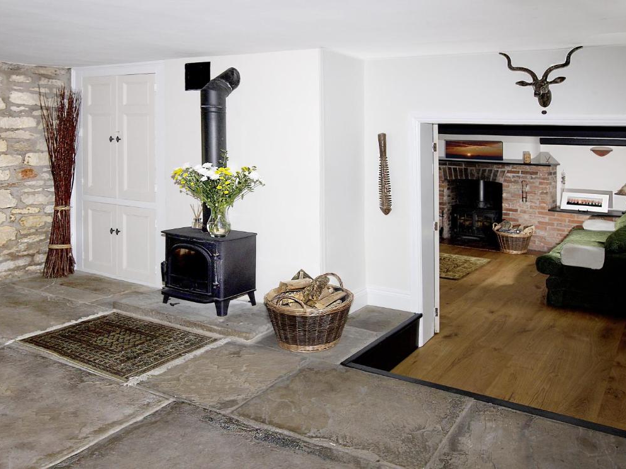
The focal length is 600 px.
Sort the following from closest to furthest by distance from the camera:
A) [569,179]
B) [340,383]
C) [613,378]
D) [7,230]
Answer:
[340,383] → [613,378] → [7,230] → [569,179]

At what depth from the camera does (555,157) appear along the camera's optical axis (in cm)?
980

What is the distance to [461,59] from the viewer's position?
14.8ft

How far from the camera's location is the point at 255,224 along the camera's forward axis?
484cm

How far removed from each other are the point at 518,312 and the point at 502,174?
4.19 m

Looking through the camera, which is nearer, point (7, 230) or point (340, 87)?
point (340, 87)

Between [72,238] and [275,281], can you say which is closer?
[275,281]

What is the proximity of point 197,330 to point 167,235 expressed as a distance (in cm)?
80

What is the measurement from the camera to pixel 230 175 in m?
4.45

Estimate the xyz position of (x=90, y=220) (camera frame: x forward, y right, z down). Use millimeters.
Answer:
(5961, -2203, -144)

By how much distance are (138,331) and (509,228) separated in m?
6.74

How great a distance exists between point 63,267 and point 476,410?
427 cm

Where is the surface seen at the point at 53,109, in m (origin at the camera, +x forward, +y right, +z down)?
(5.81, -2.50, -1.20)

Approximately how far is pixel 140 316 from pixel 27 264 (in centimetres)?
181

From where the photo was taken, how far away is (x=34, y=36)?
4.09 meters

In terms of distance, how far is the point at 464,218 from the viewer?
1031 cm

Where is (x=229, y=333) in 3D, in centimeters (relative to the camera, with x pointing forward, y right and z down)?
(426, -59, 70)

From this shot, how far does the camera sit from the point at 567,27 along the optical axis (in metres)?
3.44

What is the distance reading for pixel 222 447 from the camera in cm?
281

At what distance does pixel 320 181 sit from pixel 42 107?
3.02 m

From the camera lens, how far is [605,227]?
834 cm

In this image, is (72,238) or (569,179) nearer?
(72,238)

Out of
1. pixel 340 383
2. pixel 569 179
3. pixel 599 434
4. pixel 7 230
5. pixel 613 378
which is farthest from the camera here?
pixel 569 179
